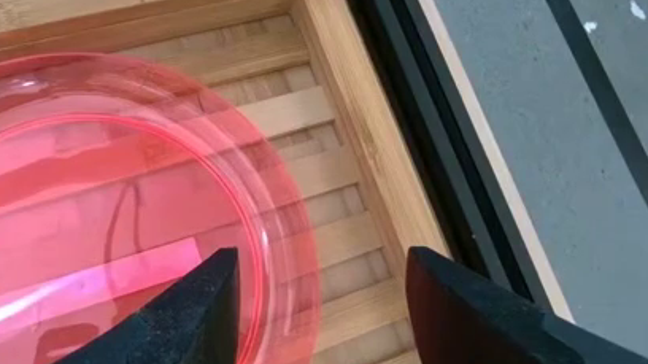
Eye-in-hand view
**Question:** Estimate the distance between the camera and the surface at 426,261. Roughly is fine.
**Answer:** about 99 millimetres

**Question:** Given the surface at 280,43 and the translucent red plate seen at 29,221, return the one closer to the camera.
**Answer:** the translucent red plate seen at 29,221

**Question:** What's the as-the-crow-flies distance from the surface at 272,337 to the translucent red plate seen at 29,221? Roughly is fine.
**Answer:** about 92 millimetres

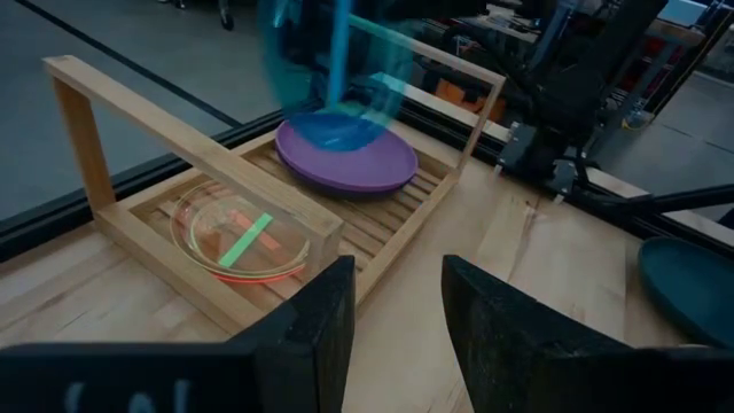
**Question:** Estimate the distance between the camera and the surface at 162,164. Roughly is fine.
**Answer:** about 443 millimetres

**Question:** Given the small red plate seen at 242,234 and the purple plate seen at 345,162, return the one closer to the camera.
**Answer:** the small red plate

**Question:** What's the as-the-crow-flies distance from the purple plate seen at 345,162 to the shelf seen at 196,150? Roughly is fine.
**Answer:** about 322 millimetres

